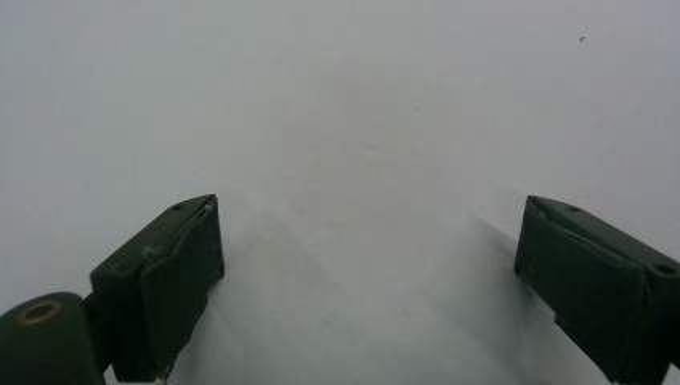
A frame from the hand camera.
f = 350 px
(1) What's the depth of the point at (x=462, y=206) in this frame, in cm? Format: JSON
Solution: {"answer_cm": 11.1}
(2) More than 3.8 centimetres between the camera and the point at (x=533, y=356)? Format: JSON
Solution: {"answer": true}
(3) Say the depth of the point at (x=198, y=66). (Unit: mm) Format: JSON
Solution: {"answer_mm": 140}
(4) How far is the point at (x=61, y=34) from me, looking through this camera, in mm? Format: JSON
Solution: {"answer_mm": 149}
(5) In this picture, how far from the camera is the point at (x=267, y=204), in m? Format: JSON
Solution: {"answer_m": 0.111}
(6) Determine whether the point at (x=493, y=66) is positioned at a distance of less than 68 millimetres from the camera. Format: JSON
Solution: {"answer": false}
